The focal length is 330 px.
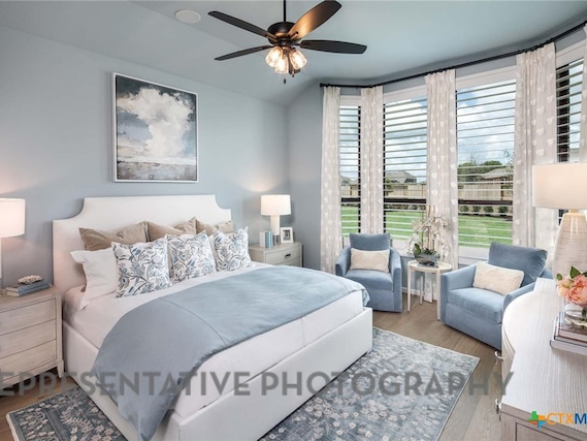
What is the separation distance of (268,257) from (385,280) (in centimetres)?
147

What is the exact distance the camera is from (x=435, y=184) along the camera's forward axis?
423 centimetres

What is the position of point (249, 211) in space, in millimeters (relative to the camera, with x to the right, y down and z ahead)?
(-637, -133, 4712)

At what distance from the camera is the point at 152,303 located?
2.14 m

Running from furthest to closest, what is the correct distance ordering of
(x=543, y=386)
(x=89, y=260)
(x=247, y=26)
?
(x=89, y=260)
(x=247, y=26)
(x=543, y=386)

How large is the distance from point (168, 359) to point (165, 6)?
111 inches

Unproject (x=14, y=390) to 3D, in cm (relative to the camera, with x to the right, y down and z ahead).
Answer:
(-205, 125, 239)

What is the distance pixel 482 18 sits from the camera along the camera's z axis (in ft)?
10.3

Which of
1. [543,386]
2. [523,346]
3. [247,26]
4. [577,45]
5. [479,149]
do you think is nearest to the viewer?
[543,386]

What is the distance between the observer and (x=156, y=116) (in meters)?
3.51

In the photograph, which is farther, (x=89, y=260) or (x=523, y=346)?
(x=89, y=260)

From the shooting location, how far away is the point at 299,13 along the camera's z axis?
293 centimetres

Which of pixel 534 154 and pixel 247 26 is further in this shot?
pixel 534 154

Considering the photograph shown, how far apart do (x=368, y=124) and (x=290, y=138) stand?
1.24 metres

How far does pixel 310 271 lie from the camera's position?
3.09 meters

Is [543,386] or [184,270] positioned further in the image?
[184,270]

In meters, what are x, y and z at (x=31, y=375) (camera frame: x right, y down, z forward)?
(-1.88, 1.11, 2.33)

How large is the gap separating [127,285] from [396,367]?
223 centimetres

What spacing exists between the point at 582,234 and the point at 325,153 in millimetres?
3286

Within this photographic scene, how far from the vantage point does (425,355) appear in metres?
2.93

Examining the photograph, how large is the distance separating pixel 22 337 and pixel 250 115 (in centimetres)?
353

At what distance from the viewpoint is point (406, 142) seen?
14.8 feet

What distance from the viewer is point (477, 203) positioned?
4013 millimetres
